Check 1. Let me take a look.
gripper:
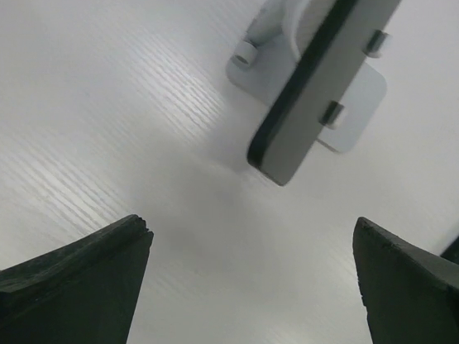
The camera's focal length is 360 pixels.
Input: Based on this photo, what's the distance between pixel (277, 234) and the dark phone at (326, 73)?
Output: 0.139 m
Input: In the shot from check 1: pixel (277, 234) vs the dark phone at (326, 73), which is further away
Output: pixel (277, 234)
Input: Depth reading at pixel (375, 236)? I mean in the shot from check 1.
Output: 0.114 m
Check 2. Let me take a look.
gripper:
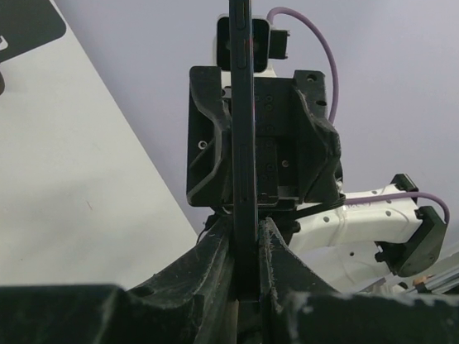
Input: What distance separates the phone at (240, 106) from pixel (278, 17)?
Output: 0.757 m
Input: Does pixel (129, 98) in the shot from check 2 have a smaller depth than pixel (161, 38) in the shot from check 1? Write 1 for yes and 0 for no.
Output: 0
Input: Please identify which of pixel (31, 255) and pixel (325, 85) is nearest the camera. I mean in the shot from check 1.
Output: pixel (325, 85)
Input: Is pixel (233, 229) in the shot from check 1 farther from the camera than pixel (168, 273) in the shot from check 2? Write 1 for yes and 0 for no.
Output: 1
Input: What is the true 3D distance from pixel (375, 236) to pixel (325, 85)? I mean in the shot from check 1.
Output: 0.083 m
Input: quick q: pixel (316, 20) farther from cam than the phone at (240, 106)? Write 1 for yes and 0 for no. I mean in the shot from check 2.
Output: 1
